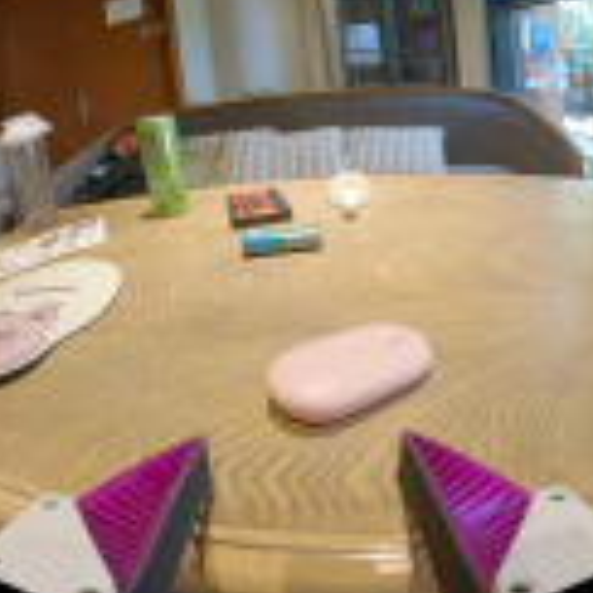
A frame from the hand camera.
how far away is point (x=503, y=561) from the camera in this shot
7.2 cm
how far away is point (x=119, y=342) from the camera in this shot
32.6 cm
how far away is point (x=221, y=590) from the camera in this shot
15.3 cm
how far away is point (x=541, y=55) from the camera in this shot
158.2 cm
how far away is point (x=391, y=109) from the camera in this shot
145.1 cm
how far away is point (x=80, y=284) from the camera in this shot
43.0 cm
